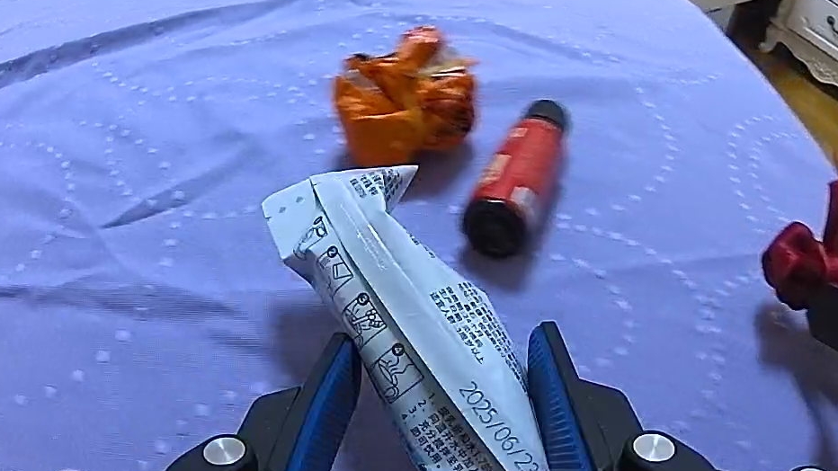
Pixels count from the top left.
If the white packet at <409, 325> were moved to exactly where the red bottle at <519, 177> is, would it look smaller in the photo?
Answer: yes
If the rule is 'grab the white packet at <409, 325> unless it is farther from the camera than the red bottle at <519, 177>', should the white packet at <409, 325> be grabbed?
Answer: yes
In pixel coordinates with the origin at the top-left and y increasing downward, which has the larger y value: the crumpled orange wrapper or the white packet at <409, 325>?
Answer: the white packet
